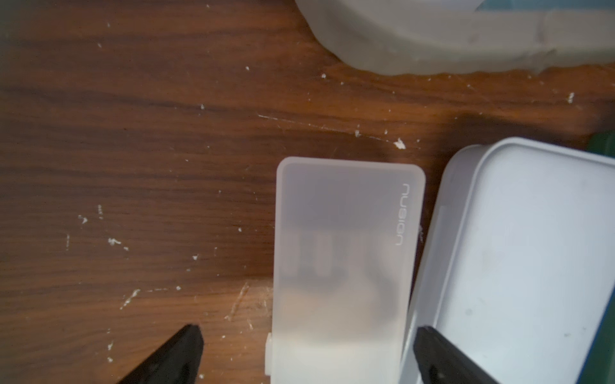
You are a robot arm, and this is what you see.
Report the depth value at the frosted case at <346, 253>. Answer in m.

0.102

